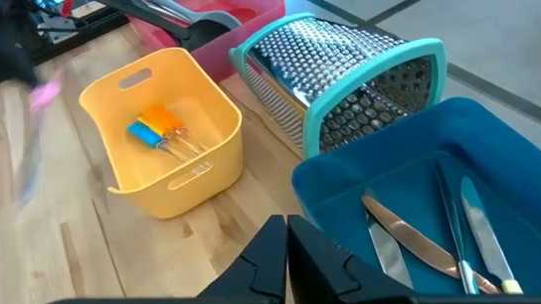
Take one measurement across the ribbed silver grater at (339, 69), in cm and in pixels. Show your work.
True span ≈ 14.5 cm
Edges: (265, 105), (403, 39)
Span in the image = sqrt((403 - 265)^2 + (105 - 39)^2) = 153 px
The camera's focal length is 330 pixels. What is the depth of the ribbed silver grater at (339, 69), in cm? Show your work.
Depth = focal length * true span / span in the image = 330 * 14.5 / 153 = 31.3 cm
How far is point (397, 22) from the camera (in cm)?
197.2
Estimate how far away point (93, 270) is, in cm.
33.5
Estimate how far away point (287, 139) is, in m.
0.394
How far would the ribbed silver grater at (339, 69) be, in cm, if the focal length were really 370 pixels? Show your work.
Depth = focal length * true span / span in the image = 370 * 14.5 / 153 = 35.1 cm
